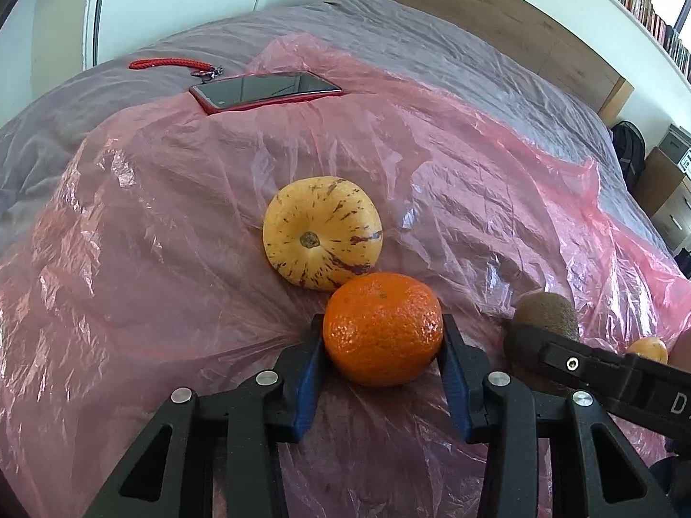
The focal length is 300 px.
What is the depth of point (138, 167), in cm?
11.5
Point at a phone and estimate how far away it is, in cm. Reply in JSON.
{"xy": [257, 90], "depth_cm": 23.9}
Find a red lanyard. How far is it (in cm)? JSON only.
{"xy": [204, 71], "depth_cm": 23.4}
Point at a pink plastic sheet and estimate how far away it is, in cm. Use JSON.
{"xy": [143, 287], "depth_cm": 8.8}
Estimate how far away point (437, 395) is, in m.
0.113
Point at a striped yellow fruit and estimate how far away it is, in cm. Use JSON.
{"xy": [321, 231], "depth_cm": 11.9}
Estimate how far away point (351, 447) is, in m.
0.088
